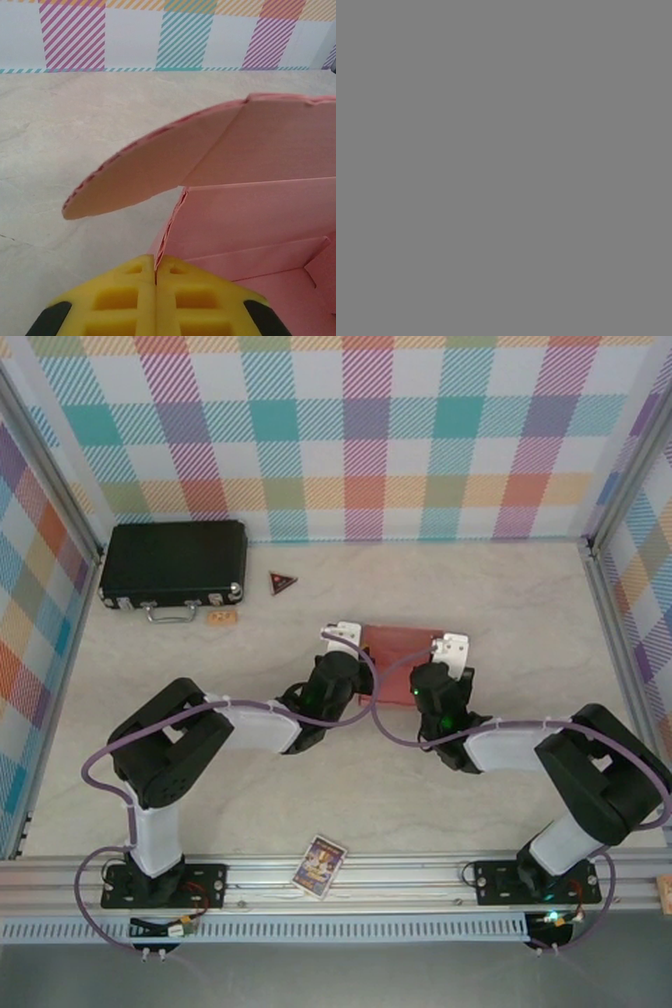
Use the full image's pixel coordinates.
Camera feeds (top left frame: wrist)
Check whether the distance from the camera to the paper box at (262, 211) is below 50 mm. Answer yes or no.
No

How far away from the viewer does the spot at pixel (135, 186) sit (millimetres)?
Approximately 81 mm.

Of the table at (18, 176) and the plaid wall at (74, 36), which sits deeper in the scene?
The plaid wall, it's more distant.

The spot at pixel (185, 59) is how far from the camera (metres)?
Roughly 0.472 m.

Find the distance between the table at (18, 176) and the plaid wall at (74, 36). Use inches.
About 9.5 in.

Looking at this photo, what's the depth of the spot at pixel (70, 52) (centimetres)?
It's roughly 39.4 cm from the lens.

